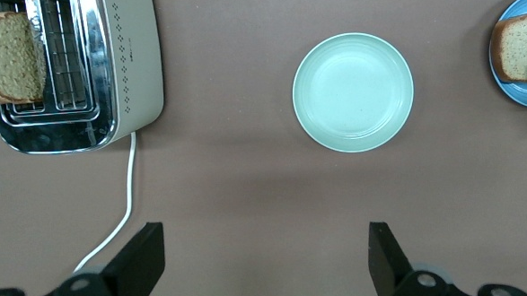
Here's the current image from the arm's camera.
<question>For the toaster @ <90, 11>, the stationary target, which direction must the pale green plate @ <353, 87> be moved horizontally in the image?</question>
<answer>Left.</answer>
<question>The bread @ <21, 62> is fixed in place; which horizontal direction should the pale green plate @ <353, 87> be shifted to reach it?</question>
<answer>Left.</answer>
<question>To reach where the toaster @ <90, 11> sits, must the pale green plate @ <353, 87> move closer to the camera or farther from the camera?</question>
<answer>Closer.</answer>
